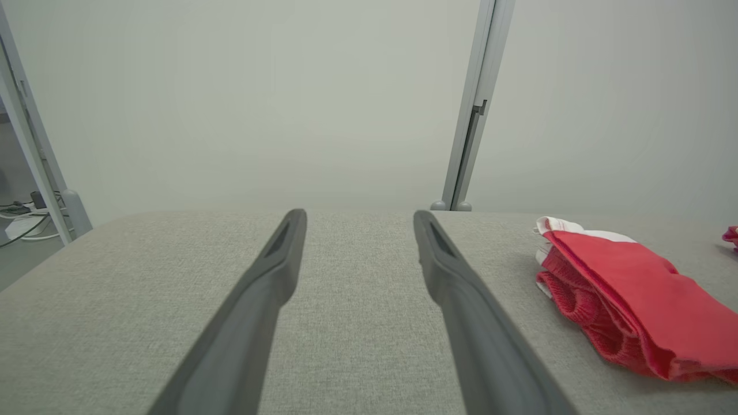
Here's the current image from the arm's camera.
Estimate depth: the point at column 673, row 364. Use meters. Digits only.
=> 0.165
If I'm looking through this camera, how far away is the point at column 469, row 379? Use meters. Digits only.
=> 0.061
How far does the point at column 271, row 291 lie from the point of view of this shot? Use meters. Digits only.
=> 0.073
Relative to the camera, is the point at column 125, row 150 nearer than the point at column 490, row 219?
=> No
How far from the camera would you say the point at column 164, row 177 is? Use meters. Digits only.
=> 0.685
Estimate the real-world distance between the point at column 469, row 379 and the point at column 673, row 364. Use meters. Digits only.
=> 0.211
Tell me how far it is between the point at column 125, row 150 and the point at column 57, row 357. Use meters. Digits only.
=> 0.615
